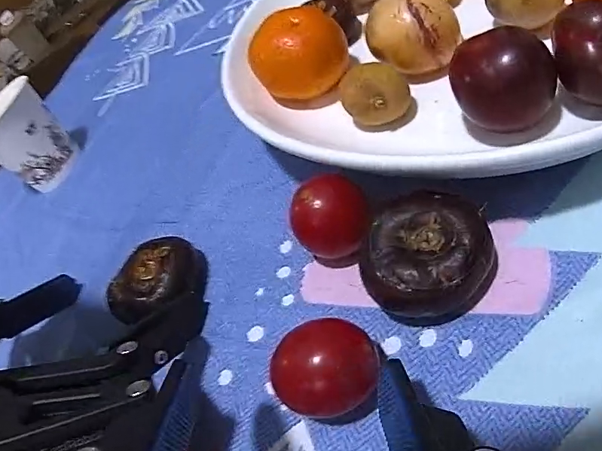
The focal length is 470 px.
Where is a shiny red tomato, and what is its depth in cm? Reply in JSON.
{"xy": [330, 214], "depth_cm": 15.8}
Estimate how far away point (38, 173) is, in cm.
33.6
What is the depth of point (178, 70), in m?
0.35
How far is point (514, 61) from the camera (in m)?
0.13
